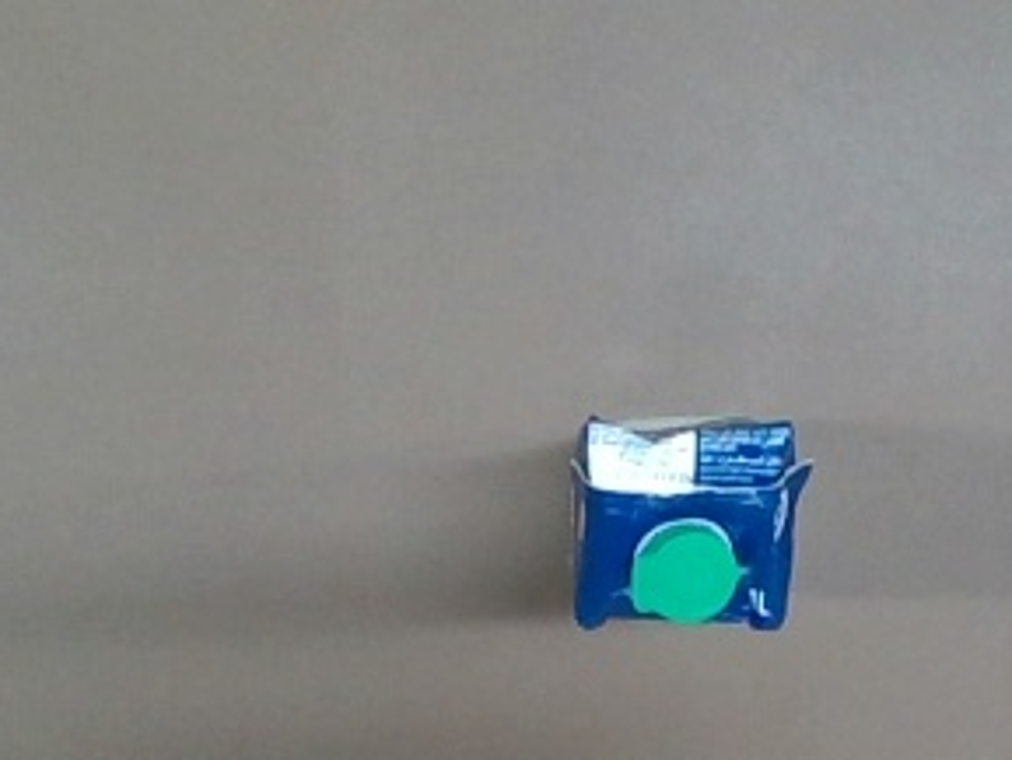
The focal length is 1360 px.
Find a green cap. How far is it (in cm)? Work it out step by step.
Pixel: (681, 562)
Opposite edges: (632, 570), (744, 570)
Apparent span = 744 − 632 = 112 px
Physical span ≈ 3.5 cm
Depth = focal length × physical span / apparent span = 1360 × 3.5 / 112 = 42.5 cm
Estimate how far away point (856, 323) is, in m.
0.617
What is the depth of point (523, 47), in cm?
59.7
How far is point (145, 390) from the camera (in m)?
0.621
